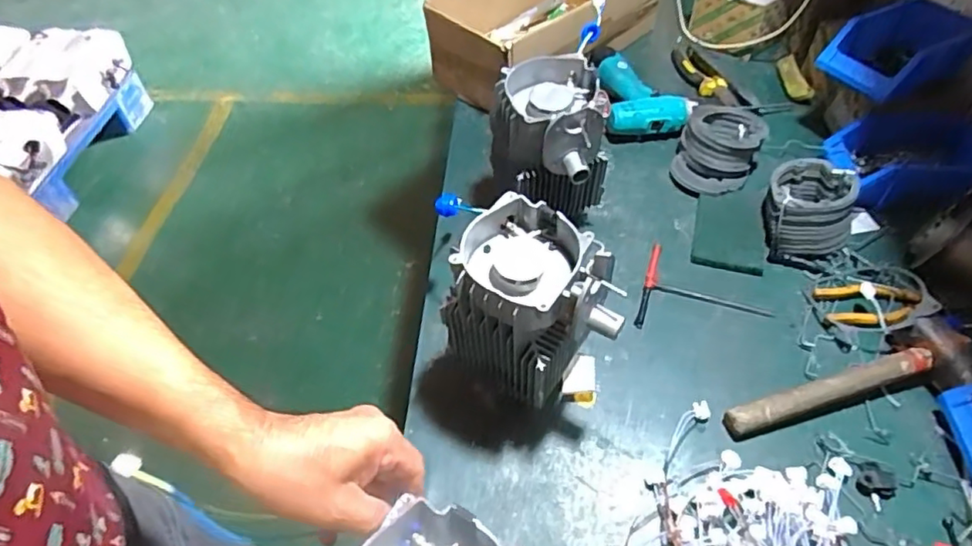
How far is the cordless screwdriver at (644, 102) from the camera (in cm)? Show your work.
Edges: (593, 53), (690, 114)
True size across the line of sight ≈ 18.8 cm
Size in pixels = sqrt((690 - 593)^2 + (114 - 53)^2) = 115 px
Focal length ≈ 600 px
Depth = focal length * true size / size in pixels = 600 * 18.8 / 115 = 98.1 cm
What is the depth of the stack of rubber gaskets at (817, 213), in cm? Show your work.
Edges: (810, 158), (810, 256)
True size across the line of sight ≈ 12.9 cm
Size in pixels = 256 - 158 = 98 px
Depth = focal length * true size / size in pixels = 600 * 12.9 / 98 = 79.0 cm
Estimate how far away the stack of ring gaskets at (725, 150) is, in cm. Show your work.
Edges: (737, 107), (698, 194)
True size across the line of sight ≈ 13.9 cm
Size in pixels = sqrt((737 - 698)^2 + (194 - 107)^2) = 95 px
Depth = focal length * true size / size in pixels = 600 * 13.9 / 95 = 87.8 cm
